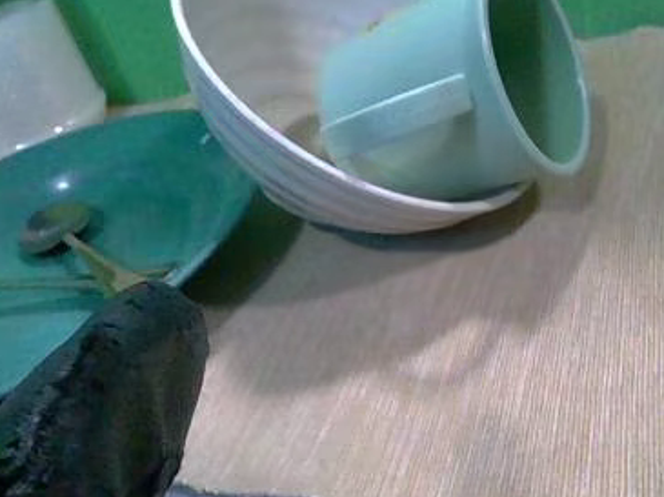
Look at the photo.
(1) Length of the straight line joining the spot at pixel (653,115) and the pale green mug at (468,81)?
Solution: Approximately 0.141 meters.
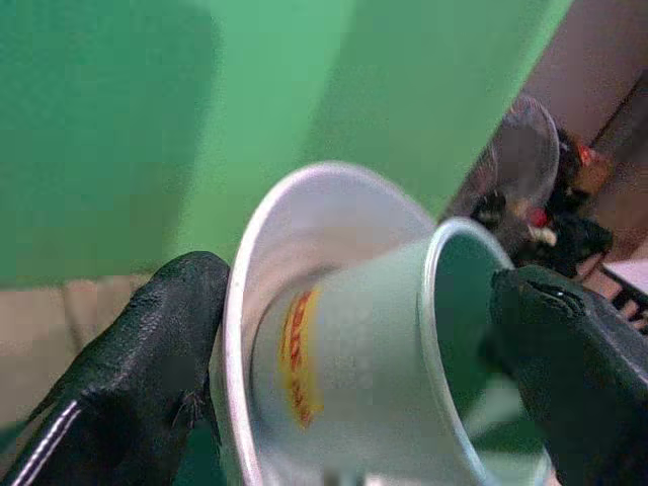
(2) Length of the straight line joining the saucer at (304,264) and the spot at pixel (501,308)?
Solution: Approximately 0.086 meters.
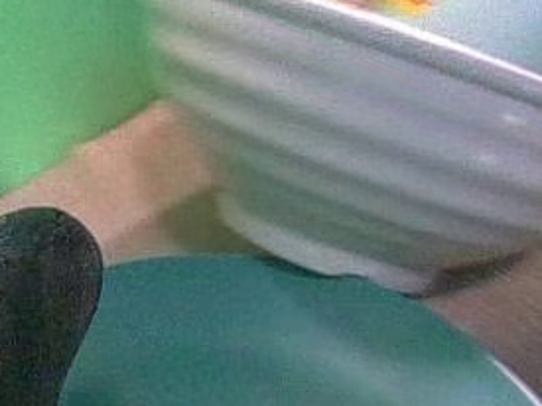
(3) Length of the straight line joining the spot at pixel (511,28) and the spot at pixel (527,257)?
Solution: Approximately 0.076 meters.
